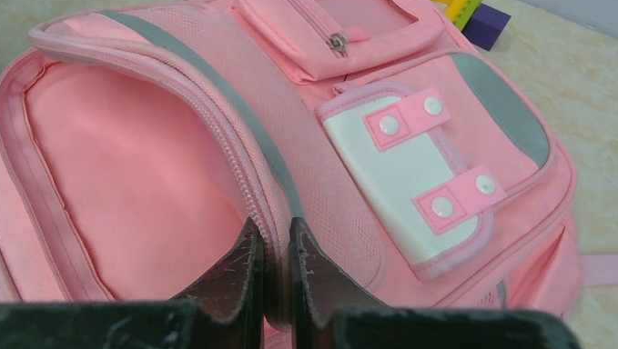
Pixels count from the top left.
In camera coordinates, the spot at pixel (250, 226) has a depth of 13cm.
In camera coordinates, the spot at pixel (0, 295) has a depth of 17cm.
In camera coordinates, the spot at pixel (562, 45) has a depth of 50cm.
In camera coordinates, the spot at pixel (448, 284) has a depth of 23cm.
In camera coordinates, the spot at pixel (471, 14) has a depth of 47cm.
In camera coordinates, the spot at pixel (408, 134) has a depth of 25cm.
